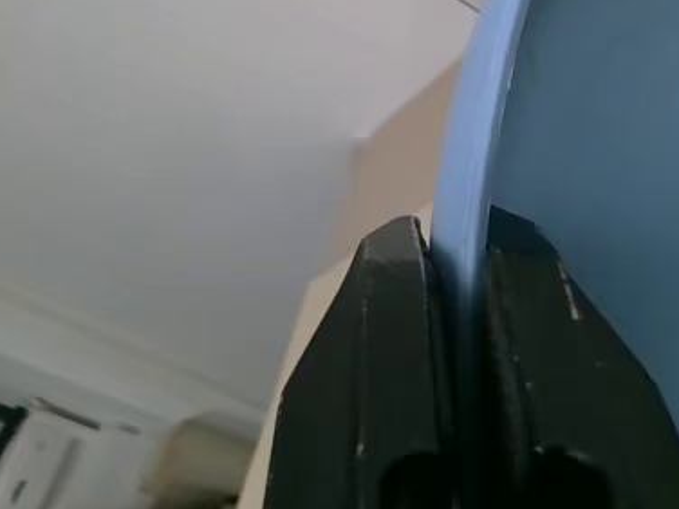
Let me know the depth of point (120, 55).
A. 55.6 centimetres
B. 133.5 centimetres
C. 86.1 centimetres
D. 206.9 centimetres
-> C
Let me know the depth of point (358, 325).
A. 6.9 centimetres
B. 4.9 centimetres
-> A
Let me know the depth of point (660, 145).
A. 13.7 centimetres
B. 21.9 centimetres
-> A
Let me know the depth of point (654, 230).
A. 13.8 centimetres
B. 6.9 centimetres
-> A
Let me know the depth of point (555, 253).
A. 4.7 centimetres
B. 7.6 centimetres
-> B
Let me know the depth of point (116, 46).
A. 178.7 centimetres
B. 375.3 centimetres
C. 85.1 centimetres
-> C
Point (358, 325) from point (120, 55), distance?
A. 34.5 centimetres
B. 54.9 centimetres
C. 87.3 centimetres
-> C
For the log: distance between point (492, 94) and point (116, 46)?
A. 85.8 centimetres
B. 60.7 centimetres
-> A
